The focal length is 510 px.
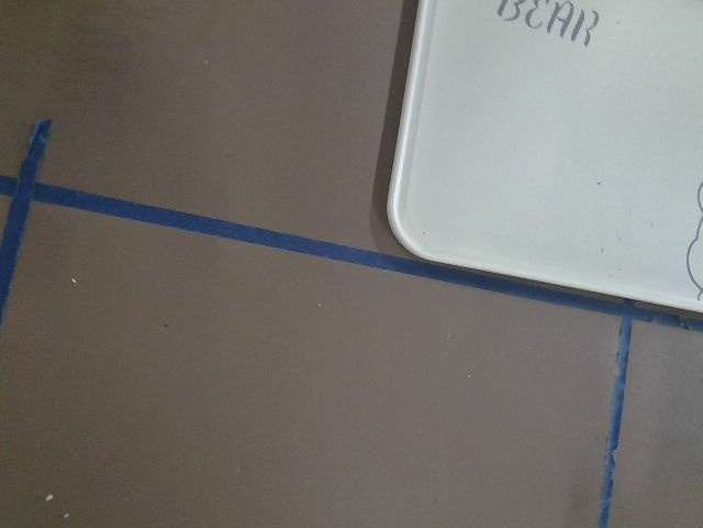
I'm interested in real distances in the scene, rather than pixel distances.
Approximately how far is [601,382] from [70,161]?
1.216 feet

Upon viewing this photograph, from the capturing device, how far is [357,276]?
31.9 cm

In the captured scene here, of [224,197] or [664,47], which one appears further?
[664,47]

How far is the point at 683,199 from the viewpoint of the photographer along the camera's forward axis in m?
0.393

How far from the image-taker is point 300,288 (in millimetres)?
309

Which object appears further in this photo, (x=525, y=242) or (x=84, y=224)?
(x=525, y=242)

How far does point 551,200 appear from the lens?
0.359 meters

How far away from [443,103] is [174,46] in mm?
170

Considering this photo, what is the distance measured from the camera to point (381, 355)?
0.321m

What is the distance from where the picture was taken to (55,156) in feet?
0.902

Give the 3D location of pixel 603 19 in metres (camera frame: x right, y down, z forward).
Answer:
(0.187, -0.184, 0.378)

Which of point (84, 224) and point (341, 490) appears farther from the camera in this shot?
point (341, 490)

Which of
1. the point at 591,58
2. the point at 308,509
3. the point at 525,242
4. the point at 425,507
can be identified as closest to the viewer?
the point at 308,509

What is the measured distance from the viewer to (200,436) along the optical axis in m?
0.289

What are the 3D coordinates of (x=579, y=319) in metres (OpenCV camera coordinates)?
(0.162, 0.037, 0.363)

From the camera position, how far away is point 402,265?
0.328 meters

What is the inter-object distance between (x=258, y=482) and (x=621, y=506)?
261 mm

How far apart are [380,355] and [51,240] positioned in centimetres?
19.8

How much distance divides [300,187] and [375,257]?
2.51 inches

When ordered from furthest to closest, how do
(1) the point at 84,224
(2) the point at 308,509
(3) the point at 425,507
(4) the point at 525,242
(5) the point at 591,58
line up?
1. (5) the point at 591,58
2. (4) the point at 525,242
3. (3) the point at 425,507
4. (2) the point at 308,509
5. (1) the point at 84,224

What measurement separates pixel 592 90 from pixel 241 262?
281 mm

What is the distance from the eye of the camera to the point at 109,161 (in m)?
0.282

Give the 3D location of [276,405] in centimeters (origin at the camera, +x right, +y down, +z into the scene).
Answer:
(-4.5, 8.1, 30.1)
